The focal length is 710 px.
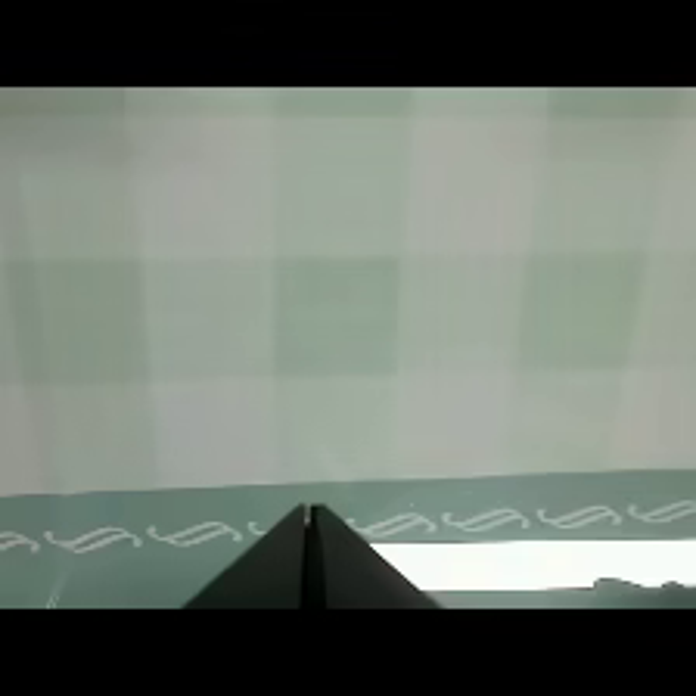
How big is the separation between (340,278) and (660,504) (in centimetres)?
16.5

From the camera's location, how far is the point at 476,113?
8.84 inches

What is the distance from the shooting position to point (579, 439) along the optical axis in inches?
10.82

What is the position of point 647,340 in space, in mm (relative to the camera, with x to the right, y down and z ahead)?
(127, -17, 262)

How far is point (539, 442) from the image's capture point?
0.274 meters

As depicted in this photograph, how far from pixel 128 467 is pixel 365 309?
104 mm

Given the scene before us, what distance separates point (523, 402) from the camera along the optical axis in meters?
0.267

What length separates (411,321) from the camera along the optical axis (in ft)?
0.823

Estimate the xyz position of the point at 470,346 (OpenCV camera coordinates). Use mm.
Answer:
(61, -15, 256)

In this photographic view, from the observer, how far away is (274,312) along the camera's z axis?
0.244 metres

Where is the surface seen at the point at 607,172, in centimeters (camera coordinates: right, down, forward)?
(10.0, -7.1, 23.5)

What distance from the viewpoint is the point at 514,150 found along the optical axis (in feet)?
0.753

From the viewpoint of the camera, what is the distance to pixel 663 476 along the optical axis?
0.939 feet

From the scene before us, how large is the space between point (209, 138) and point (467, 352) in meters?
0.115

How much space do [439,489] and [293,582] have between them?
14.1cm

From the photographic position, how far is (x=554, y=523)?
289 millimetres

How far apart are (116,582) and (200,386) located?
0.090m

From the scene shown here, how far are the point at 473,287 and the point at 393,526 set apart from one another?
99 mm
